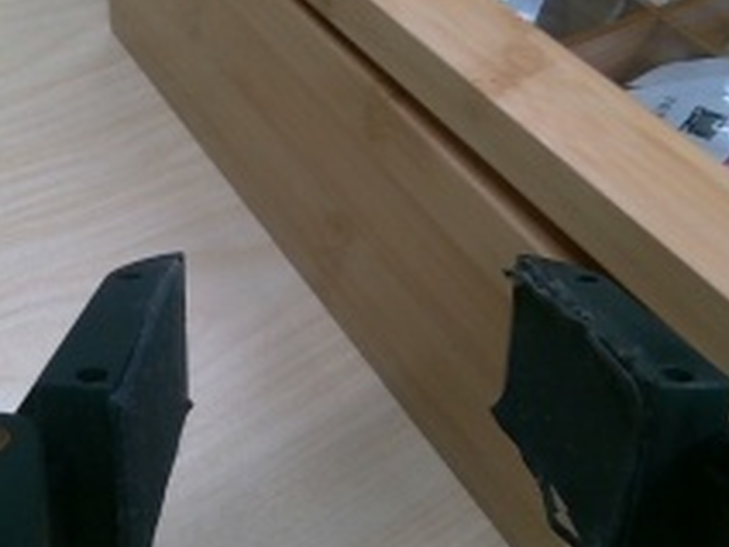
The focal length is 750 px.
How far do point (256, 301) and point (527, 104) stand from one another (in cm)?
10.2

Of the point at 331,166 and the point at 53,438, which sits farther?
the point at 331,166

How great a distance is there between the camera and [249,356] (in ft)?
0.63

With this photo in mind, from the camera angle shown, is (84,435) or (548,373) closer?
(84,435)

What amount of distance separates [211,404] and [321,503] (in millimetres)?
36

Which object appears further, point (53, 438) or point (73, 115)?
point (73, 115)

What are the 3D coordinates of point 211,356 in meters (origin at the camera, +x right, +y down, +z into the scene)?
(-0.040, 0.021, 0.191)

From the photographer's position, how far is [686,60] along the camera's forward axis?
182 millimetres

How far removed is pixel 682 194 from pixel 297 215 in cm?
10.5

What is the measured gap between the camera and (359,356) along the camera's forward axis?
0.655 feet

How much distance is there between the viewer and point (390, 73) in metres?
0.15

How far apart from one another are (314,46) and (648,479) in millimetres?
121

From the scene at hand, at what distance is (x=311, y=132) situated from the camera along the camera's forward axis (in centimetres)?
18.0

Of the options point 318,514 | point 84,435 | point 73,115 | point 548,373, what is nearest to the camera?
point 84,435

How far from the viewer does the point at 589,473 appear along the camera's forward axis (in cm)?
8.2

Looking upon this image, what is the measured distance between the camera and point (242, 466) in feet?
0.57

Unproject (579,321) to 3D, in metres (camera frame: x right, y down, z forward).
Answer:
(0.023, 0.005, 0.084)

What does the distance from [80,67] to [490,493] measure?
194mm

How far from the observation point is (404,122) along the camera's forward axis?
15.0 cm

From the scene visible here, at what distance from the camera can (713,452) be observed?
75 mm

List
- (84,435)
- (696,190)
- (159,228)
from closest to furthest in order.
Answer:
(84,435), (696,190), (159,228)

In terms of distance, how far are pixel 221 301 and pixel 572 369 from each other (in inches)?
5.21

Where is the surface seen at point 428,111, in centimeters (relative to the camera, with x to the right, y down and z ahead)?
(1.2, -3.2, 14.9)
